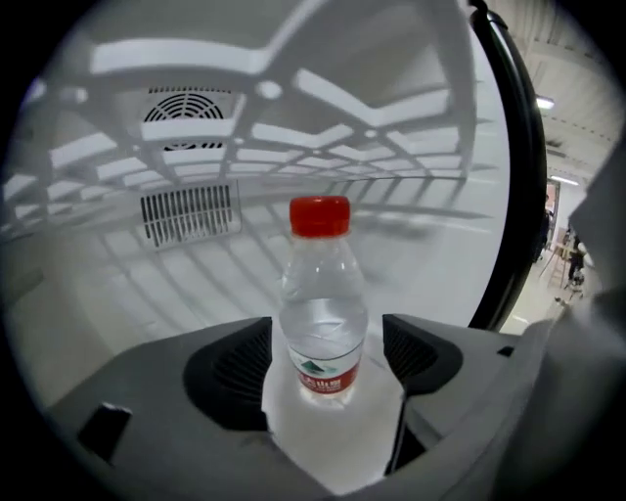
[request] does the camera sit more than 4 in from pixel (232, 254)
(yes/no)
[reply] Yes.
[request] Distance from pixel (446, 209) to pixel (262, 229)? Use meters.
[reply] Just about 0.196 m.
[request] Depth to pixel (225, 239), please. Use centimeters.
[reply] Somewhere near 14.1 cm.
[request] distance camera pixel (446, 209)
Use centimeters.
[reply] Estimated at 11.5 cm.
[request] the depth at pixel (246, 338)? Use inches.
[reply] I'd estimate 2.2 in.
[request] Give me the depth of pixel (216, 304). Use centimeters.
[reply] Close to 14.0 cm.
